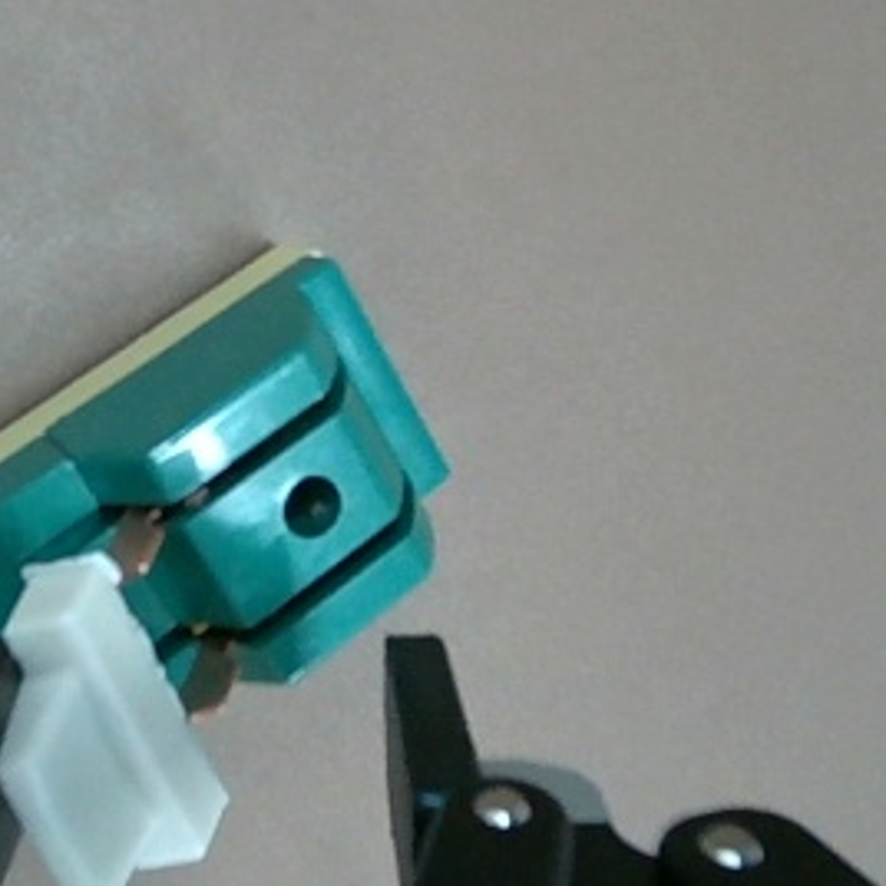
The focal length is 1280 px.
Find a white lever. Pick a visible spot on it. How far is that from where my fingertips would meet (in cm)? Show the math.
Where the fingertips would meet: pixel (209, 728), depth ≈ 16.4 cm
White lever: pixel (117, 735), depth ≈ 14.7 cm
Ahead = object depth − fingertip depth = 14.7 − 16.4 = -1.7 cm
Right of the fingertips ≈ -1.0 cm
Down from the fingertips ≈ -0.5 cm
Distance = √(ahead² + right² + down²) = √((-1.7)² + (-1.0)² + (-0.5)²) = 2.0 cm
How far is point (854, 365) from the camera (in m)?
0.271
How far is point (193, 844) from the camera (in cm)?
15.0
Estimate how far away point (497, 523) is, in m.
0.240
